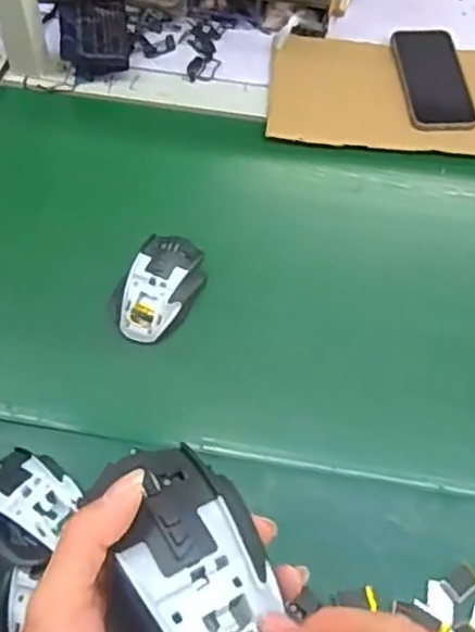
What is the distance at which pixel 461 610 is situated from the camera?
599 mm

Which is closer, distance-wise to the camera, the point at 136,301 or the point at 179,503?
the point at 179,503

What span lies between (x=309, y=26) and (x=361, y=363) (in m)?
0.428

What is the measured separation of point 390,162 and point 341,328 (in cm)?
19.9

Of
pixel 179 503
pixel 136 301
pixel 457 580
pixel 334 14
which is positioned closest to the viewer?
pixel 179 503

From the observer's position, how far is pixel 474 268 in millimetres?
792

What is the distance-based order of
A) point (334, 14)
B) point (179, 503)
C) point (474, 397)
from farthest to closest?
point (334, 14) → point (474, 397) → point (179, 503)

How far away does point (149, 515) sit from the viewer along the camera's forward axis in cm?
31.4

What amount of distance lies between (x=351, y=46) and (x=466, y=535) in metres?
0.590

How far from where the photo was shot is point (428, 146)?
0.815m

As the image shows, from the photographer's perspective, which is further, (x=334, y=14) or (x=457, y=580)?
(x=334, y=14)

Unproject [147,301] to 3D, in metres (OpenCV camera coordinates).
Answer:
(-0.088, -0.016, 0.692)

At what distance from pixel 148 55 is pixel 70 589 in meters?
0.718

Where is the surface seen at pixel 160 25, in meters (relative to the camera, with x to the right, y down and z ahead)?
(-0.100, -0.379, 0.895)

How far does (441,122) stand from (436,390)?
311mm

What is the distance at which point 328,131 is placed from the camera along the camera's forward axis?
818 millimetres

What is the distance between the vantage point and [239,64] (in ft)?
2.846

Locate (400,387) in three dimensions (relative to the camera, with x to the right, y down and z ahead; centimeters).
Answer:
(18.2, 7.7, 81.6)

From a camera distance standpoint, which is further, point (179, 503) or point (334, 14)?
point (334, 14)

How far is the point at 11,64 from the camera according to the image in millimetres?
837

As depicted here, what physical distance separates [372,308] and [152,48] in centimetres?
42.0

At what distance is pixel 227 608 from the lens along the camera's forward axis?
30.7 centimetres

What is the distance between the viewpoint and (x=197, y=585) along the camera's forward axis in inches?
11.89
